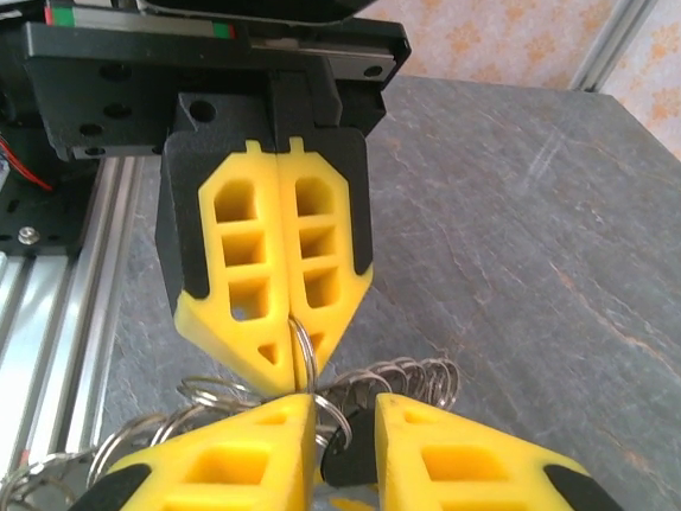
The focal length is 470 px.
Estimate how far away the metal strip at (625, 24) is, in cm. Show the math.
Physical size ≈ 4.7 cm
Opposite edges: (611, 15), (636, 31)
Apparent size = √((636 - 611)² + (31 - 15)²) = 30 px
Depth = focal length × physical size / apparent size = 470 × 4.7 / 30 = 73.6 cm
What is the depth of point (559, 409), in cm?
34.6
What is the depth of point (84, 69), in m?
0.10
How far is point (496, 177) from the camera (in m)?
0.54
